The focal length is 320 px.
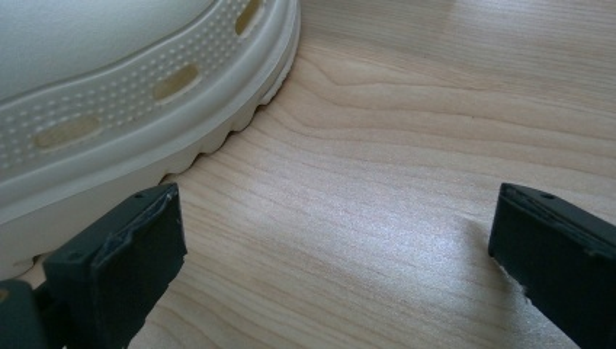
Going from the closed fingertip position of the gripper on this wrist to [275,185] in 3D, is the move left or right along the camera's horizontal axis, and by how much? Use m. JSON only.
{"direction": "left", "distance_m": 0.021}

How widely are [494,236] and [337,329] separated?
53 millimetres

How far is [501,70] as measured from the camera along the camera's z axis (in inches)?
5.15

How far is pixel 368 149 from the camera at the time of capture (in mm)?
124

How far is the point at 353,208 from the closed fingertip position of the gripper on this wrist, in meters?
0.010

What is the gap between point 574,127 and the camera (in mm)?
115

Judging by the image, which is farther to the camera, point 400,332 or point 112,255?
point 400,332

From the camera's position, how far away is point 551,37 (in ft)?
0.441

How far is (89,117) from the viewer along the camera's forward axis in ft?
0.320

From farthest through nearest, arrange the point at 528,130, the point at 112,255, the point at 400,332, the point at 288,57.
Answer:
the point at 288,57, the point at 528,130, the point at 400,332, the point at 112,255

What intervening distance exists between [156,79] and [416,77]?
102 mm

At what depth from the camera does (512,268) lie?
7.9 cm

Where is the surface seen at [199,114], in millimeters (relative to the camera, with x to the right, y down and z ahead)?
(-40, -22, 117)

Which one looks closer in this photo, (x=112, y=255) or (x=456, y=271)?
(x=112, y=255)

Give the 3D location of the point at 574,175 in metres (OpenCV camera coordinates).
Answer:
(0.092, 0.000, 0.107)

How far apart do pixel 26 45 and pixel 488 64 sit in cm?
16.0

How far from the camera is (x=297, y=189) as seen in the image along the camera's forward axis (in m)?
0.121

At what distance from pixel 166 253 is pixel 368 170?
0.245 feet

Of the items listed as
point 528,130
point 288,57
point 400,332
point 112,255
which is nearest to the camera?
point 112,255

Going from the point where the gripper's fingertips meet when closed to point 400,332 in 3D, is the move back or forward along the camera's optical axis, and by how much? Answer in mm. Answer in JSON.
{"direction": "back", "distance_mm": 18}

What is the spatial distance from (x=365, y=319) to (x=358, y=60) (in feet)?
0.357

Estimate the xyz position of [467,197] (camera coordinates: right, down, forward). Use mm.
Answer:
(56, 8, 110)

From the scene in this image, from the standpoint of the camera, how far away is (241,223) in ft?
0.387

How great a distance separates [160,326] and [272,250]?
44mm

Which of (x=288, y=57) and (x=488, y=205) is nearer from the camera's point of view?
(x=488, y=205)

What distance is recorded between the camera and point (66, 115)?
0.094m

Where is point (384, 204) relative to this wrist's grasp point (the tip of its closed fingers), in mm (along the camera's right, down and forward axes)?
(19, 4, 1)
